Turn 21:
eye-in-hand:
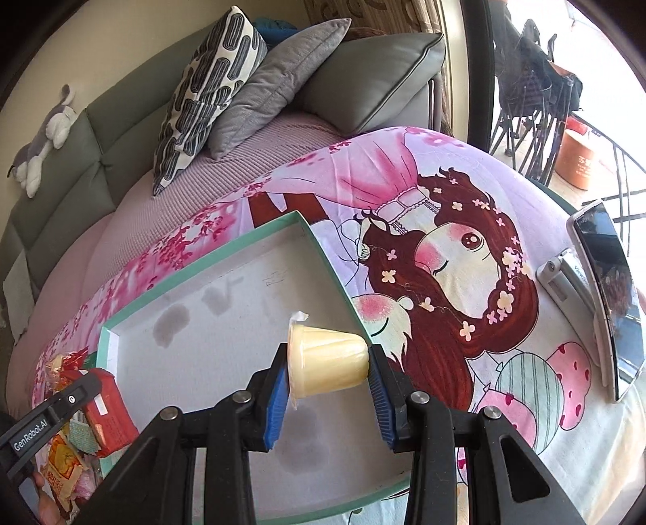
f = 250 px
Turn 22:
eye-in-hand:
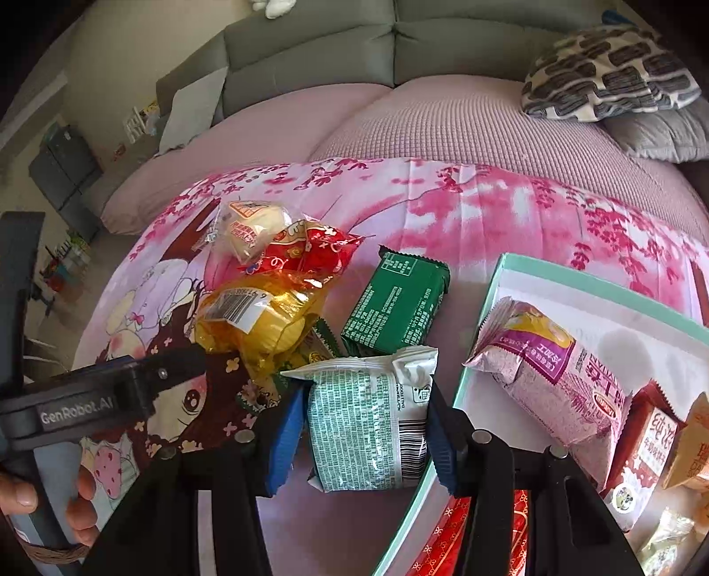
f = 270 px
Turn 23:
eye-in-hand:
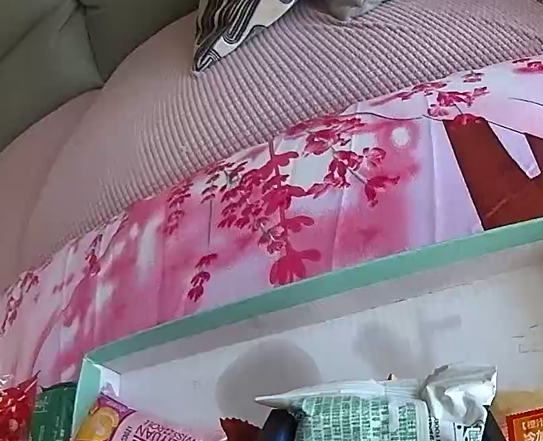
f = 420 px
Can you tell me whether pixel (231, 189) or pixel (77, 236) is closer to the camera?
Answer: pixel (231, 189)
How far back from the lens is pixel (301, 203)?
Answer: 0.248 meters
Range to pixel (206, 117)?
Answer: 0.381 meters
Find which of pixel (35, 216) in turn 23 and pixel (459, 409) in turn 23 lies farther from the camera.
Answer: pixel (35, 216) in turn 23
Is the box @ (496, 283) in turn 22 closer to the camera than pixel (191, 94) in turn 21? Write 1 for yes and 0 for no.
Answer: 1
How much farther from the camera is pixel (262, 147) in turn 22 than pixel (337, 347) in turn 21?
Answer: 0.330 meters
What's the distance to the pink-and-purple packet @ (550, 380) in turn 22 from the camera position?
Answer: 0.088 meters
